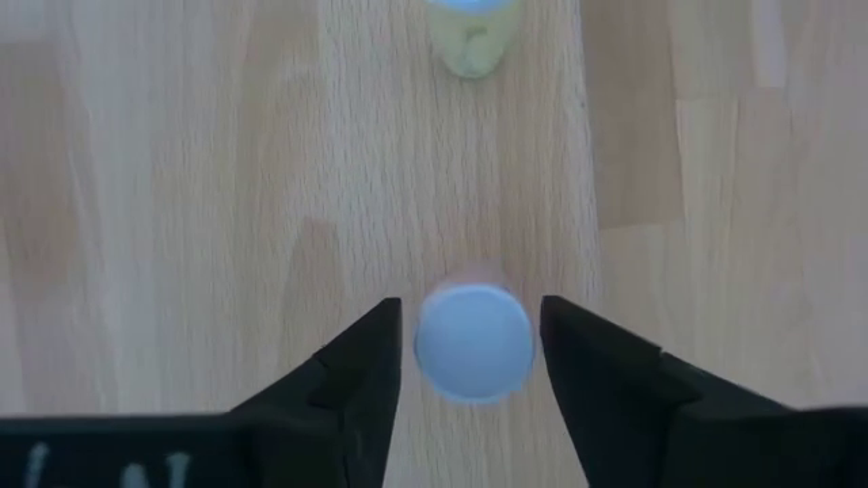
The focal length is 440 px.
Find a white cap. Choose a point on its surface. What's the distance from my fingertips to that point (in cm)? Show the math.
Where the fingertips would meet: pixel (476, 314), depth: about 10.9 cm
White cap: pixel (475, 339), depth: about 9.5 cm
Ahead = object depth - fingertip depth = 9.5 - 10.9 = -1.4 cm
Right of the fingertips: about -0.2 cm
Down from the fingertips: about 0.3 cm
Total distance = sqrt(ahead^2 + right^2 + down^2) = sqrt((-1.4)^2 + (-0.2)^2 + 0.3^2) = 1.4 cm
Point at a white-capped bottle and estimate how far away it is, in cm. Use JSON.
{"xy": [471, 25], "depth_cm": 10.7}
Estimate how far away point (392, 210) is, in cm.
15.9
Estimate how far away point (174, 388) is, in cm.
16.9
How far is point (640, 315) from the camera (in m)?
0.195
